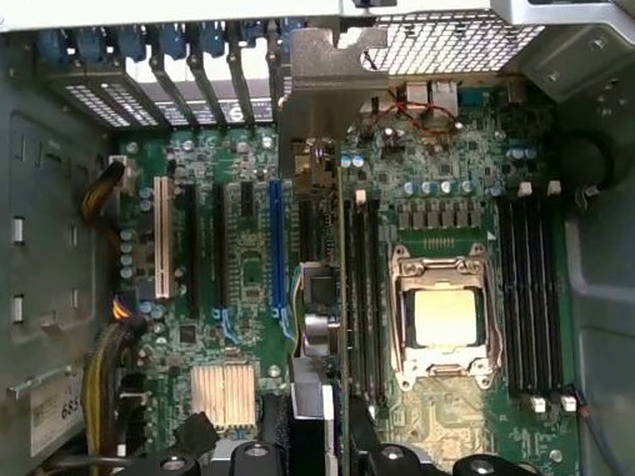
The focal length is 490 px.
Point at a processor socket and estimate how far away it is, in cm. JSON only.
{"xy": [445, 334], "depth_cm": 34.3}
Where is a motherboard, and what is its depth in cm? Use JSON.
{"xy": [438, 226], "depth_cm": 35.4}
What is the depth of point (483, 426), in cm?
34.3
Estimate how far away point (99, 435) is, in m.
0.275
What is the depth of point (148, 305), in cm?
34.9
